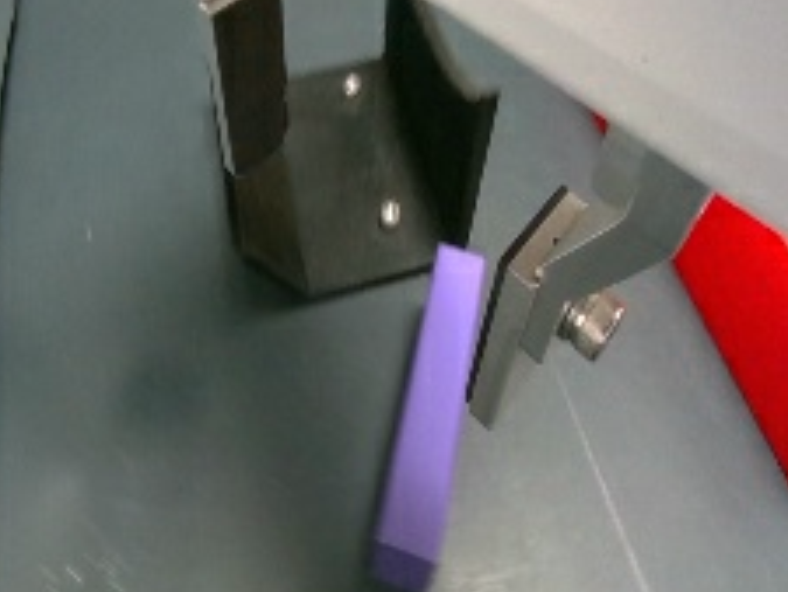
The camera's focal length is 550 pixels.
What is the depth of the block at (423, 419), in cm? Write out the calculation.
Real size ≈ 2.1 cm
Edges: (402, 415), (460, 426)
Size in pixels = √((460 − 402)² + (426 − 415)²) = 59 px
Distance = focal length × real size ÷ size in pixels = 550 × 2.1 ÷ 59 = 19.6 cm
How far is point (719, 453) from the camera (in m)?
0.224
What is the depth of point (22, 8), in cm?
35.7
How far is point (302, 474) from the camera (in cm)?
22.2
